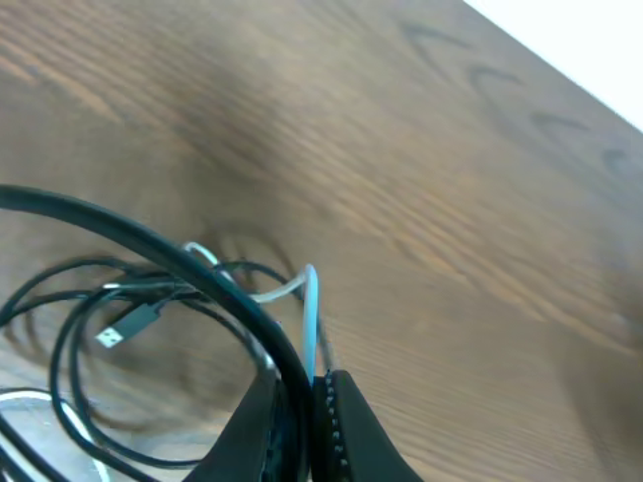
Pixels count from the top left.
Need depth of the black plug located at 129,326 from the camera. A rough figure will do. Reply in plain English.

As far as I can tell, the black plug located at 129,326 is 28 cm from the camera.

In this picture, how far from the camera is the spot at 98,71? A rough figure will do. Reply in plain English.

The z-distance from the camera to the spot at 98,71 is 31 cm.

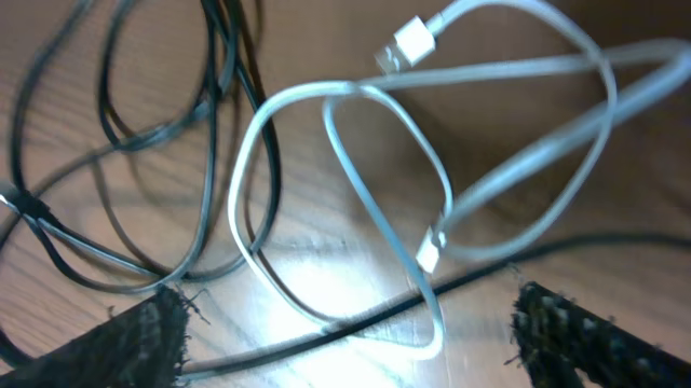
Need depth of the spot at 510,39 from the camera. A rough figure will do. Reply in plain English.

As far as I can tell, the spot at 510,39 is 15 cm from the camera.

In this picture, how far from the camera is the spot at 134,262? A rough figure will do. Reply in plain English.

The z-distance from the camera to the spot at 134,262 is 20 cm.

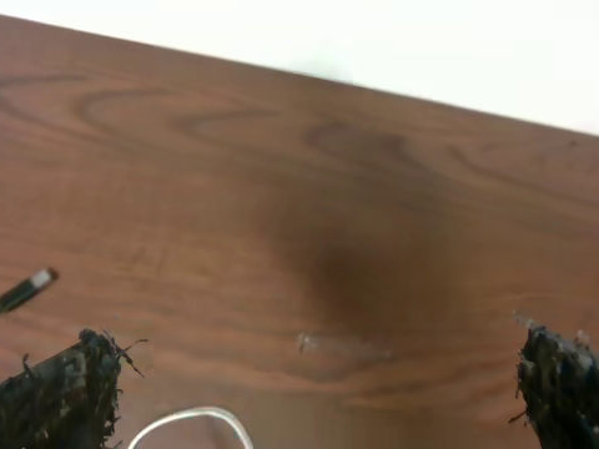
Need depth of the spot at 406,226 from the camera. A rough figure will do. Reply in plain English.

As far as I can tell, the spot at 406,226 is 41 cm from the camera.

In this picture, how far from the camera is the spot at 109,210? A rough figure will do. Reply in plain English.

The z-distance from the camera to the spot at 109,210 is 37 cm.

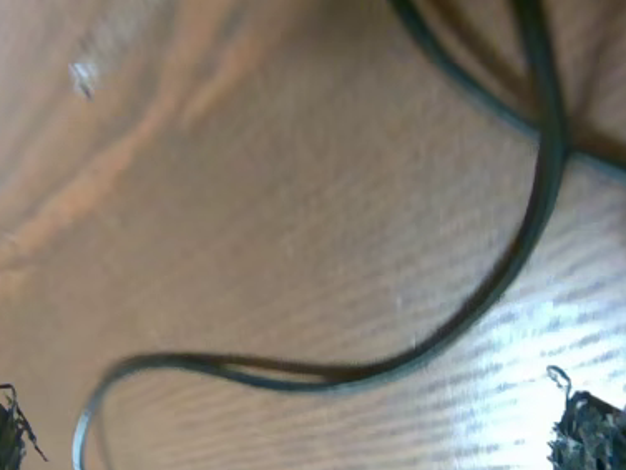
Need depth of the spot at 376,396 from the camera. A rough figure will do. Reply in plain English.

As far as I can tell, the spot at 376,396 is 17 cm from the camera.

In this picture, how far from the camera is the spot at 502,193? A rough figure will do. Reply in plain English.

The z-distance from the camera to the spot at 502,193 is 14 cm.

